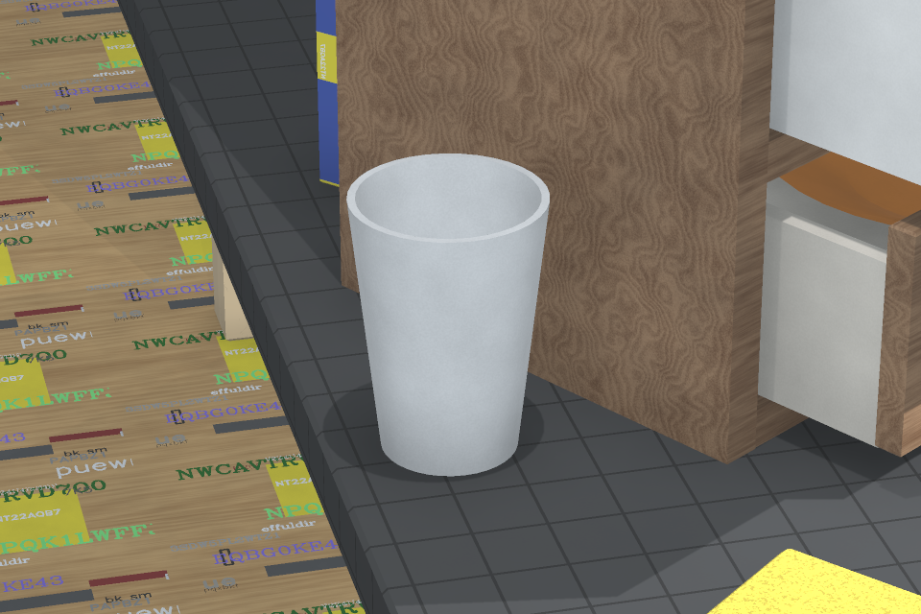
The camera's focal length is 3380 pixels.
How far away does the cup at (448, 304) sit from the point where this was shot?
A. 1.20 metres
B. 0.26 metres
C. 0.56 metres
A
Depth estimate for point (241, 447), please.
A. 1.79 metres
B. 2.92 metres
B
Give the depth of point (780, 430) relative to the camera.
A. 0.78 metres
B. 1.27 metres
B
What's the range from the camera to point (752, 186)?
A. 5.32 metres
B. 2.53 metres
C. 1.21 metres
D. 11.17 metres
C
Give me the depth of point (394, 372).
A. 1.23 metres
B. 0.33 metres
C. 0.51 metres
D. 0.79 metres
A
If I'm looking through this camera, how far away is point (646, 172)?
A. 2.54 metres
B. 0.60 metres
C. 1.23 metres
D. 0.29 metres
C
